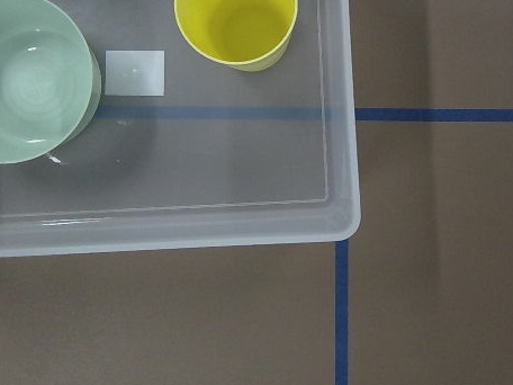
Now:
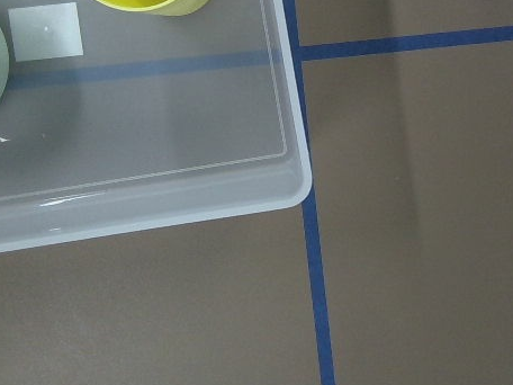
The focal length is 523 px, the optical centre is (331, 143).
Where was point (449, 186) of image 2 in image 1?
[468, 245]
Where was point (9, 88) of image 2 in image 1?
[95, 116]
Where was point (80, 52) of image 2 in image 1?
[161, 93]
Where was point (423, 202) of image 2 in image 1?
[444, 256]
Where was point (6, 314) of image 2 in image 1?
[57, 318]
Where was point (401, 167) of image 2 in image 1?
[427, 223]
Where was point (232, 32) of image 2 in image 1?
[293, 90]
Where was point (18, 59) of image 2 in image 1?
[107, 92]
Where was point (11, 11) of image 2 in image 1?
[108, 53]
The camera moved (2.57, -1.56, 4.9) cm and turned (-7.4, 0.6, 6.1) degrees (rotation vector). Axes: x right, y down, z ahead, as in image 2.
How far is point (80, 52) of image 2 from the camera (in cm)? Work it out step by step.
Match in image 1: (161, 93)
Lens distortion: small
Corrected for the turn = (161, 93) rotated by (7.4, -0.6, -6.1) degrees = (144, 43)
Shift in x = 144 - 80 = 64 px
Pixels from centre = 144 - 331 = -187 px
Depth = (focal length · move right - pixels from centre · move ahead) / shift = (523 · 2.57 - (-187) · 4.9) / 64 = (1344.11 - (-916.3)) / 64 = 2260.41 / 64 = 35.3 cm
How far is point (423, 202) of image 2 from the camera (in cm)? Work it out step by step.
Match in image 1: (444, 256)
Lens distortion: small
Corrected for the turn = (444, 256) rotated by (7.4, -0.6, -6.1) degrees = (444, 175)
Shift in y = 175 - 202 = -27 px
Pixels from centre = 175 - 143 = 32 px
Depth = (focal length · move down - pixels from centre · move ahead) / shift = (523 · (-1.56) - 32 · 4.9) / (-27) = (-815.88 - 156.8) / (-27) = -972.68 / (-27) = 36.0 cm
